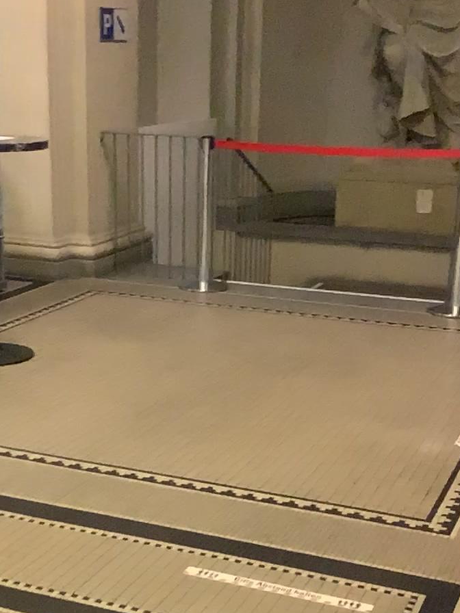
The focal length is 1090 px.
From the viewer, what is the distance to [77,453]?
4.27 metres

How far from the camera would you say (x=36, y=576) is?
10.6 feet

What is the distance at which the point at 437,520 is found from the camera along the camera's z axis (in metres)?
3.70

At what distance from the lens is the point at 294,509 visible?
3801 mm
